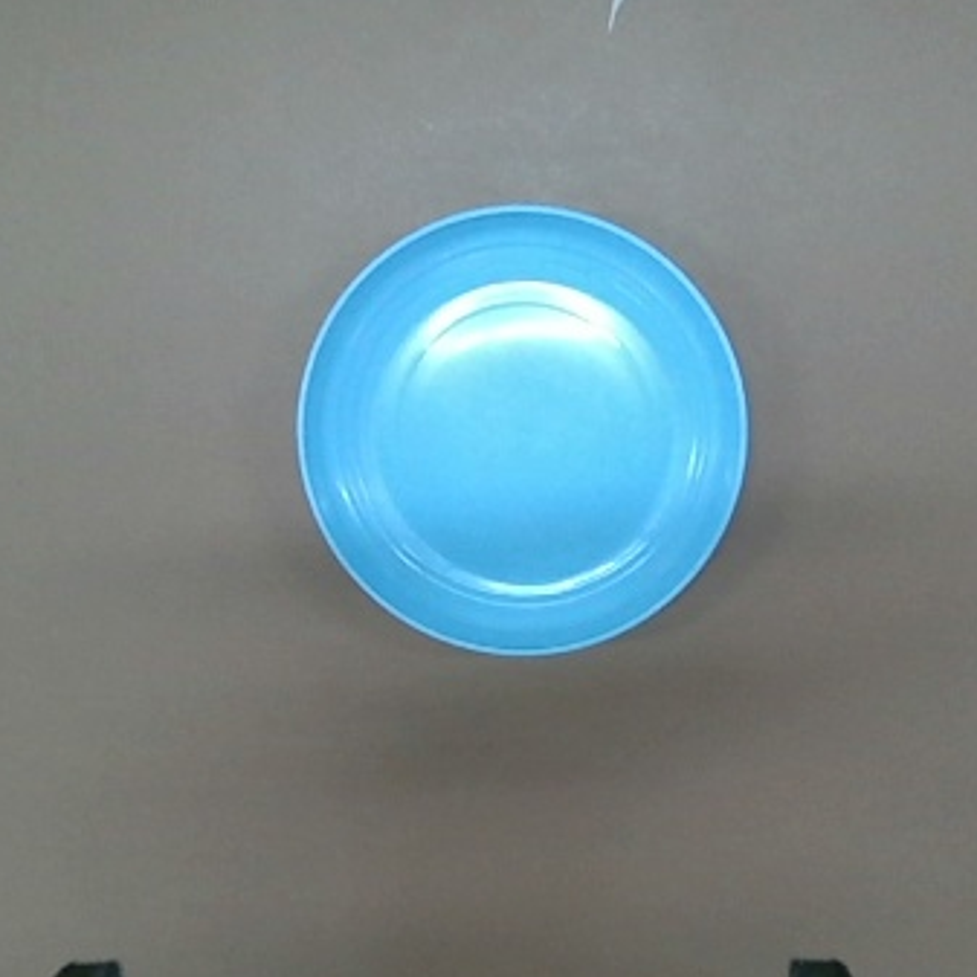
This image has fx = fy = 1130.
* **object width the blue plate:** 20 cm
